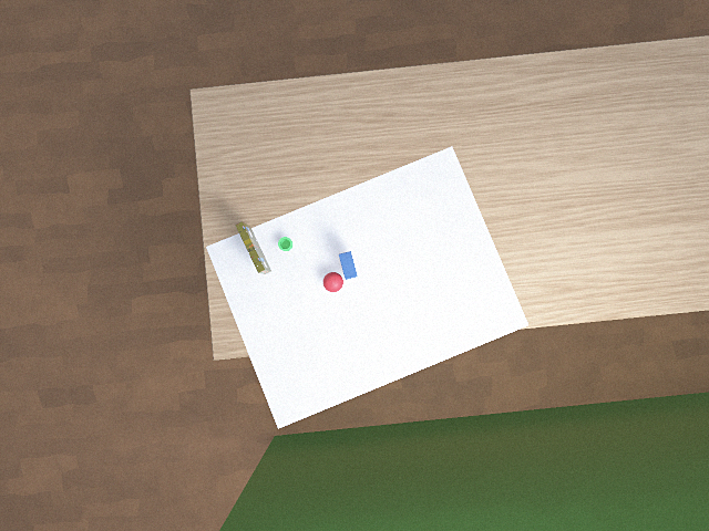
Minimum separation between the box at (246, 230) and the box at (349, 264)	14.8 centimetres
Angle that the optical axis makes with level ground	87 degrees
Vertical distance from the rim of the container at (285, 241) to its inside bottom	1.6 centimetres
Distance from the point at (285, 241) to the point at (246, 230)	10.1 centimetres
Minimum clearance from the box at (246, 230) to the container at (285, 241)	3.7 centimetres
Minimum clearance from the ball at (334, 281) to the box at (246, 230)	11.2 centimetres
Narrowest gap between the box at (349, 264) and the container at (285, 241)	10.1 centimetres
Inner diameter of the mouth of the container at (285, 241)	2.1 centimetres
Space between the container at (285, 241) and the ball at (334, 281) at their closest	9.2 centimetres
